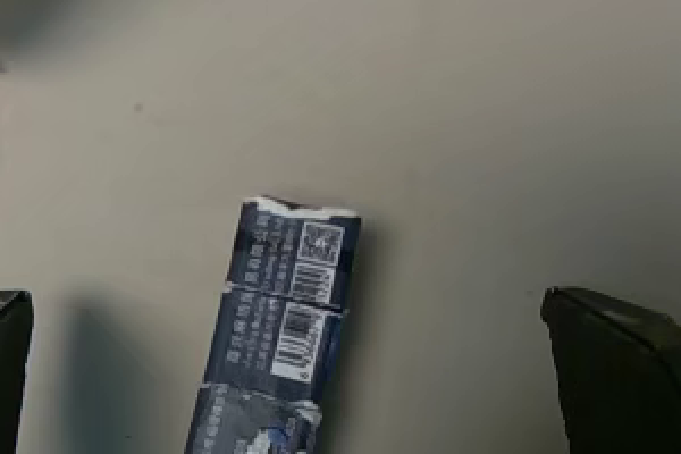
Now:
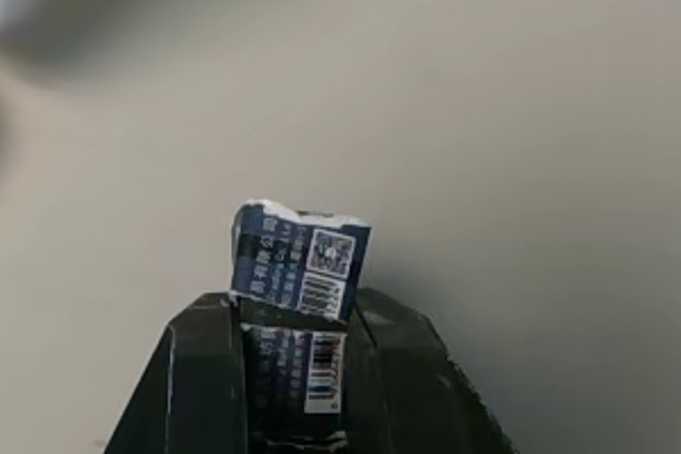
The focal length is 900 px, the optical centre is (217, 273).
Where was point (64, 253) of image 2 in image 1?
[67, 254]
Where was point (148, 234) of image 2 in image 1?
[158, 215]
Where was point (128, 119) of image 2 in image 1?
[110, 88]
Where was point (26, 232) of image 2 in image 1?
[18, 239]
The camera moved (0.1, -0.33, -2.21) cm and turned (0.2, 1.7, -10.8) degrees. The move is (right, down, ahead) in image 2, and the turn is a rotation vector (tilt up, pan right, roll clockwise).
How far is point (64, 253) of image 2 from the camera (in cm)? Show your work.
Same point in image 1: (67, 254)
Lens distortion: small
Corrected for the turn = (67, 254) rotated by (-0.2, -1.7, 10.8) degrees = (46, 227)
Disparity in y = 227 - 253 = -26 px
Pixels from centre = 227 - 273 = -46 px
Depth = (focal length × move down - pixels from centre × move ahead) / disparity = (900 × (-0.33) - (-46) × (-2.21)) / (-26) = (-297 - 101.66) / (-26) = -398.66 / (-26) = 15.3 cm
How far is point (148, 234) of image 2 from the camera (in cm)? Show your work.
Same point in image 1: (158, 215)
Lens distortion: small
Corrected for the turn = (158, 215) rotated by (-0.2, -1.7, 10.8) degrees = (143, 205)
Disparity in y = 205 - 234 = -29 px
Pixels from centre = 205 - 273 = -68 px
Depth = (focal length × move down - pixels from centre × move ahead) / disparity = (900 × (-0.33) - (-68) × (-2.21)) / (-29) = (-297 - 150.28) / (-29) = -447.28 / (-29) = 15.4 cm
